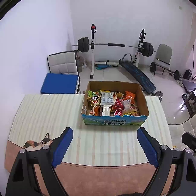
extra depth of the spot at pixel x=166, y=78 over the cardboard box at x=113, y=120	59.2 inches
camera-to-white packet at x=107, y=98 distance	20.1 inches
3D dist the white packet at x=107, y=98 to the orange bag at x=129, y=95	5.9 inches
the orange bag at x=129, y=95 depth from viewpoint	21.7 inches
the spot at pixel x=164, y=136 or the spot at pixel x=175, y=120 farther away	the spot at pixel x=175, y=120
